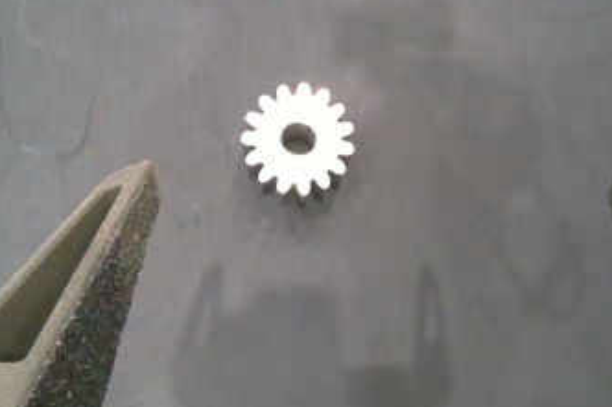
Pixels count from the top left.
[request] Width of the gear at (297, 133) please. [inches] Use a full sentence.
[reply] The real-world width of the gear at (297, 133) is close to 1.8 inches.
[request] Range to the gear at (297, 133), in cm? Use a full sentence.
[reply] From the viewpoint of this photo, the gear at (297, 133) is 27.5 centimeters away.
